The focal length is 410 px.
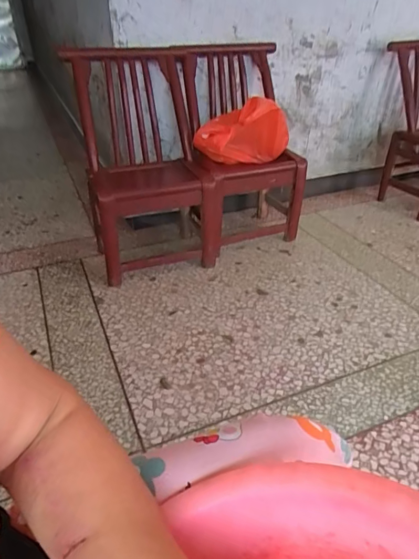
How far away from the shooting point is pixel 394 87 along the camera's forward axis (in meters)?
2.44

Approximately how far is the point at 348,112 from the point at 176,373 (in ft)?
5.52

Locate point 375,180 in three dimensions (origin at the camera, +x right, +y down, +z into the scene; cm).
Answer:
(98.5, -58.8, 244.8)

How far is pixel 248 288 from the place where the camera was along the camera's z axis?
4.603ft

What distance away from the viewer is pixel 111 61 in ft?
4.33

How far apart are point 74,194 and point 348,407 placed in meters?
1.65

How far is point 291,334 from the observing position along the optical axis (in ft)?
3.94

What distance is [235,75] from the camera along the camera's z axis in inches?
57.85

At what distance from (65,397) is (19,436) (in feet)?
0.16

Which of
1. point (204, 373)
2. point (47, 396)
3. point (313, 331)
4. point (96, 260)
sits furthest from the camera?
point (96, 260)

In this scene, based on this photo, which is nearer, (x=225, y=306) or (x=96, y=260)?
(x=225, y=306)

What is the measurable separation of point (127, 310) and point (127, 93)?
2.369 feet

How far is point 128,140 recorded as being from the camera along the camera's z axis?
1.43 metres

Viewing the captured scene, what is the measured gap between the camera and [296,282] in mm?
1416

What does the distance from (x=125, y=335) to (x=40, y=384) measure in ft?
2.82

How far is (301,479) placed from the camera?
0.32m

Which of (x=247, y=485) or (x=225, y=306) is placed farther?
(x=225, y=306)

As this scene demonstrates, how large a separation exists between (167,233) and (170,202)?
43.1 centimetres

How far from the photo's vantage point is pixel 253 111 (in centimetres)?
137.4

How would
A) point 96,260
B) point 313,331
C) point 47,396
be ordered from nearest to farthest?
point 47,396 < point 313,331 < point 96,260

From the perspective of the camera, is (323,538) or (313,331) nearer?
(323,538)

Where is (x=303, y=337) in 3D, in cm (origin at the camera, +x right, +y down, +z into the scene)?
(27.0, 16.7, 118.7)

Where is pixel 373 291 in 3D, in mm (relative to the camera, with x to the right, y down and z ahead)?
(560, 40, 1406)
